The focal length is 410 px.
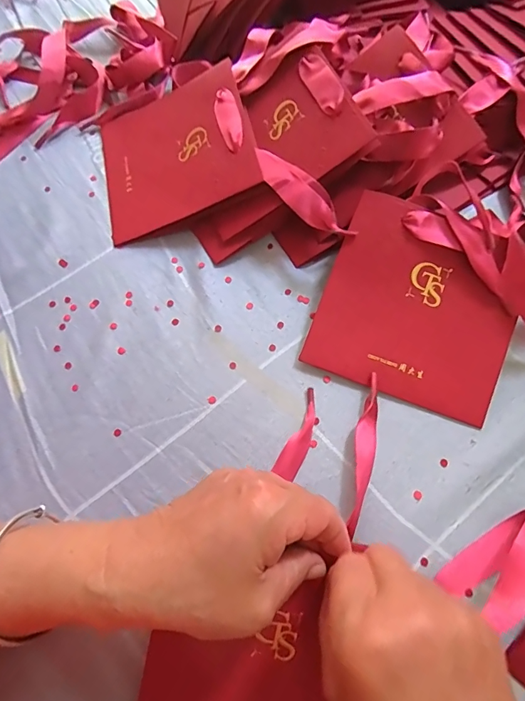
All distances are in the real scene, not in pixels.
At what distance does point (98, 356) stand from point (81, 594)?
0.577 feet

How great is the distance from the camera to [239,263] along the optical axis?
345 millimetres

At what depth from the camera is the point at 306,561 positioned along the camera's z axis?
0.221 m

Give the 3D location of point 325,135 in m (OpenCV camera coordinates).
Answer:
(0.049, -0.165, 0.317)

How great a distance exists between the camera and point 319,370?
1.015 feet

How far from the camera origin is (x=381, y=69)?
1.131 feet

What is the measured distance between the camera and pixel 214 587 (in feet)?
0.583

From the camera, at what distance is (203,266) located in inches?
13.37

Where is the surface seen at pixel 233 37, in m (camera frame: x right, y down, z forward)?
(-0.029, -0.313, 0.412)

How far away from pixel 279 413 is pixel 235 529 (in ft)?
0.398

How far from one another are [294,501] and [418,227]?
0.220 m

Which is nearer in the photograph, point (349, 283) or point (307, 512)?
point (307, 512)

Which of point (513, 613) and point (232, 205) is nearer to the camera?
point (513, 613)

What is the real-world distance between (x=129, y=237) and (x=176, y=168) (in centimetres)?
7.2

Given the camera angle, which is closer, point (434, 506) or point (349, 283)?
point (434, 506)

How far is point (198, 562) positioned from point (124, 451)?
0.429 ft

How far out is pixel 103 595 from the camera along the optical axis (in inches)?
6.96

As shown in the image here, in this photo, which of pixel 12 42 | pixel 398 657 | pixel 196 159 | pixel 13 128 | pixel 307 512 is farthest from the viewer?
pixel 12 42

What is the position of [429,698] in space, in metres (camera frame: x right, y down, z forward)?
(0.061, 0.128, 0.151)

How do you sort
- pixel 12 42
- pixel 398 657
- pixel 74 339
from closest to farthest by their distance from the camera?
1. pixel 398 657
2. pixel 74 339
3. pixel 12 42

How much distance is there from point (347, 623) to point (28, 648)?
0.188 meters

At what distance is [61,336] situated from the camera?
0.318 meters

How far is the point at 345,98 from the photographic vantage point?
30.8cm
